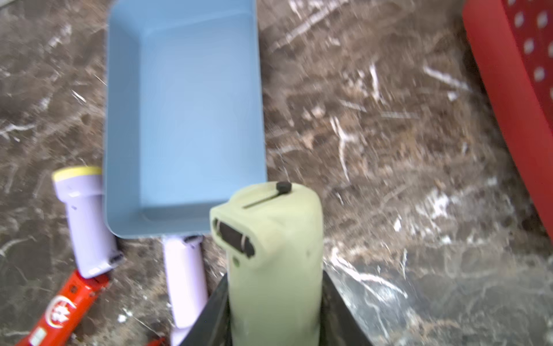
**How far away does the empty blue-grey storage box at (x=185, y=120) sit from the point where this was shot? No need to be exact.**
25 centimetres

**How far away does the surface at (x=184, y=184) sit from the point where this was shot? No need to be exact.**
25 centimetres

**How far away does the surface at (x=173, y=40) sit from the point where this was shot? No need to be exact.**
27 centimetres

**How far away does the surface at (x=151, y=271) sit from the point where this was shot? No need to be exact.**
25 centimetres

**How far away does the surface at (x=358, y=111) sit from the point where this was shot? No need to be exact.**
23 centimetres

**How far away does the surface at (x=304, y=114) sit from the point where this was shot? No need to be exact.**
24 centimetres

